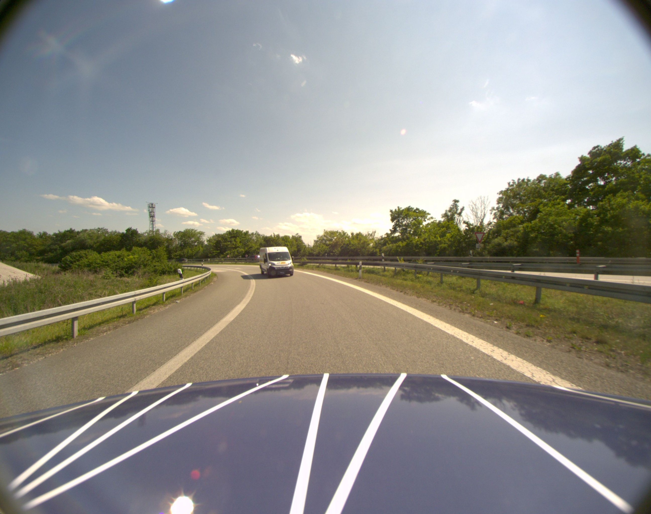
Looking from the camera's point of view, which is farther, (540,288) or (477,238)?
(477,238)

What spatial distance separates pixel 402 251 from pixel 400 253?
1.84 m

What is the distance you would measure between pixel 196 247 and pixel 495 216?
79.4 meters

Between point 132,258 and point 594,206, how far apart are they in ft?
163

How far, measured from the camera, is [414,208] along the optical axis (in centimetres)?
3913

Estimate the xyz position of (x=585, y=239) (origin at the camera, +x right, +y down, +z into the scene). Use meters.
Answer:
(17.42, -1.34, 15.39)

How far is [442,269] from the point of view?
9546 millimetres

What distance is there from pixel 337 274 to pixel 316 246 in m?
42.3

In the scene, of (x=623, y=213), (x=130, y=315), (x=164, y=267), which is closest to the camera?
(x=130, y=315)

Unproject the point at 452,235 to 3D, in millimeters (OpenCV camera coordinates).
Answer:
(14793, -2807, 26936)

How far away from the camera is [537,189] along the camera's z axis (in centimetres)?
2288

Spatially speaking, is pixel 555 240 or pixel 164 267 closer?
pixel 555 240

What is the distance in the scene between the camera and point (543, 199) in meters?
22.0

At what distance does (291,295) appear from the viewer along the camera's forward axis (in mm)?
9992

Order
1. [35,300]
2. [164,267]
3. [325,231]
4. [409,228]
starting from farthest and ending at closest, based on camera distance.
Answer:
[325,231] > [409,228] > [164,267] > [35,300]

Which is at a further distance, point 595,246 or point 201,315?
point 595,246

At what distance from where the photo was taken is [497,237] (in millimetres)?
21850

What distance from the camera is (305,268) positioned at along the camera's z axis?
2690cm

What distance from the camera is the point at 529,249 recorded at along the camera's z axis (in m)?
17.7

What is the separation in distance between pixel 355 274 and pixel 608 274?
38.2ft

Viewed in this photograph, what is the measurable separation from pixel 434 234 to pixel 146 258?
129ft

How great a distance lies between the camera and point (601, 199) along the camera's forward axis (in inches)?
682

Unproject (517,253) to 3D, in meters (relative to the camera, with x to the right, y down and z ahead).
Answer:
(14.65, -0.48, 17.58)
